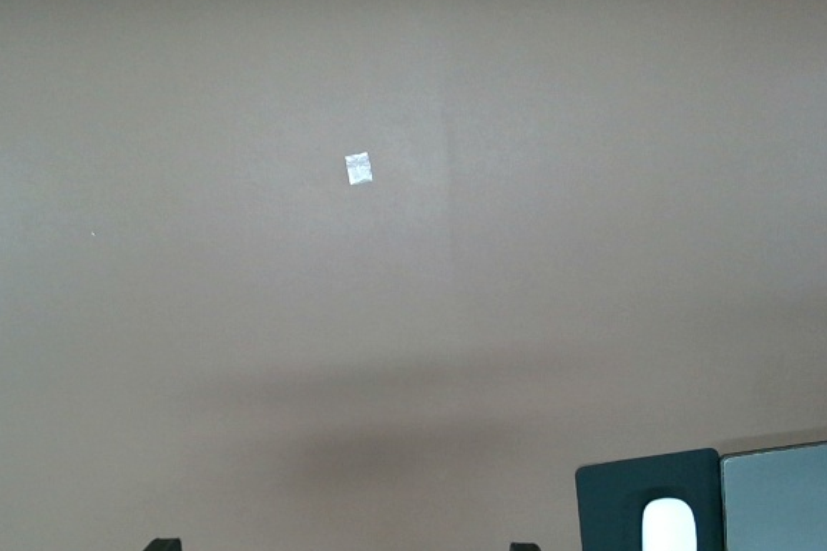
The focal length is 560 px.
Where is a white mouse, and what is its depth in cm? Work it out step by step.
Position in the image: (667, 541)
Opposite edges: (641, 543), (696, 543)
Apparent span = 696 - 641 = 55 px
Actual span ≈ 6.1 cm
Distance = focal length × actual span / apparent span = 560 × 6.1 / 55 = 62.1 cm
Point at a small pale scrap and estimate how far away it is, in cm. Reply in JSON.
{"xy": [359, 168], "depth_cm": 57.7}
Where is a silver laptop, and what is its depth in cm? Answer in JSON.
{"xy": [779, 534], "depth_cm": 63.2}
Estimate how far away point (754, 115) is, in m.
0.561
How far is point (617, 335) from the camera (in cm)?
60.2
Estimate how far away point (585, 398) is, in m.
0.615
